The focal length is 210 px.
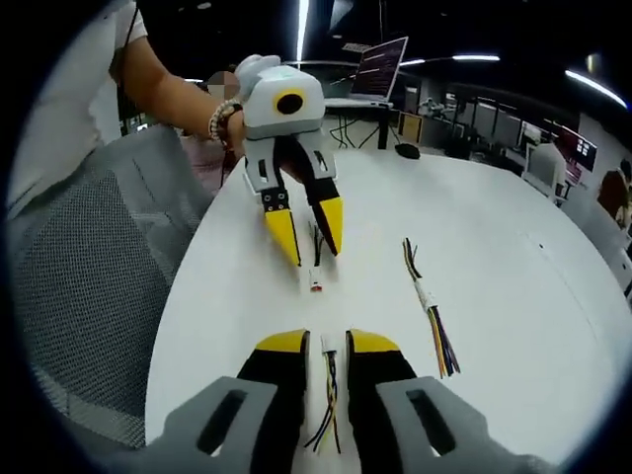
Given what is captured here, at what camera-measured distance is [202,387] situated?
111mm

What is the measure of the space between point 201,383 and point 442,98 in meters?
5.92

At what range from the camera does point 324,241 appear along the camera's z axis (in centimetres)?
24.8

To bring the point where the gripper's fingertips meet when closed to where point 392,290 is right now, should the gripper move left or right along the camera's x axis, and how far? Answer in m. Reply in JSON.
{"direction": "right", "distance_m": 0.056}

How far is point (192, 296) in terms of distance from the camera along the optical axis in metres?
0.18

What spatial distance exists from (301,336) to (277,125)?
0.568 ft

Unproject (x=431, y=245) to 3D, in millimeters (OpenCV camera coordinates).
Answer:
(139, 5, 244)

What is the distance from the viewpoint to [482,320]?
0.504 ft

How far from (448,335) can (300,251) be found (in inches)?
6.98

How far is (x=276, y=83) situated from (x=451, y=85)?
580.1cm

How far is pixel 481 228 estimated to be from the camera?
0.28 m

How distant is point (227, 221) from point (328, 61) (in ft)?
19.20

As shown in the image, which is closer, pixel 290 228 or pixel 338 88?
pixel 290 228

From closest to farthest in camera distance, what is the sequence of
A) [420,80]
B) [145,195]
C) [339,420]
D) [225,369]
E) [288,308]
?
[339,420] → [225,369] → [288,308] → [145,195] → [420,80]

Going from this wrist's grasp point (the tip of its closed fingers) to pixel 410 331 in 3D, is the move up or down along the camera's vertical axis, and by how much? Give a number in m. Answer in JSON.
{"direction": "down", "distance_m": 0.021}

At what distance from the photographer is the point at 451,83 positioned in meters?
3.25

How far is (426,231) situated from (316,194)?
0.17m

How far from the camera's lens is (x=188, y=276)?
198 mm

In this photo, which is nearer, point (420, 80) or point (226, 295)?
point (226, 295)

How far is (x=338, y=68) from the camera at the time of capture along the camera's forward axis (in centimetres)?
401.6

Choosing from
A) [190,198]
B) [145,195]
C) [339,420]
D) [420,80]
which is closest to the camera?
[339,420]

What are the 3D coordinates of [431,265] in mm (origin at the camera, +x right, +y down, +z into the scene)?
(124, 28, 217)

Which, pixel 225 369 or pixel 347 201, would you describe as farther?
pixel 347 201

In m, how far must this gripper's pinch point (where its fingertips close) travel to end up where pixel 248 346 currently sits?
0.08

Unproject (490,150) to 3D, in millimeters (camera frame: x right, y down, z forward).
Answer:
(3706, -2006, 3191)

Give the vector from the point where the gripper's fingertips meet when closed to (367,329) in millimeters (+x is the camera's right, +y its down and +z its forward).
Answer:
(26, 18, 32)

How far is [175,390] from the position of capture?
0.10 metres
